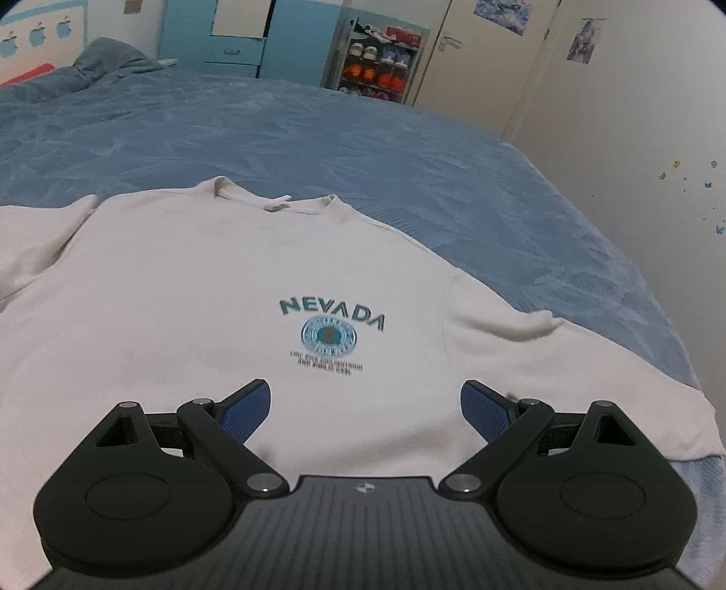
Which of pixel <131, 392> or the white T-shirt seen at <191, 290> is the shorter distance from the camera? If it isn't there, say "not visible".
pixel <131, 392>

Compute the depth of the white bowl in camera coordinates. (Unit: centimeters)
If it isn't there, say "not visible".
not visible

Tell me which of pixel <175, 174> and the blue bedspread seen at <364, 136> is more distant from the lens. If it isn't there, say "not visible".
blue bedspread seen at <364, 136>

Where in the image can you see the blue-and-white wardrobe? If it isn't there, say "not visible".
<253, 35>

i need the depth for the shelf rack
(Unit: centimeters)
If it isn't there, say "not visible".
181

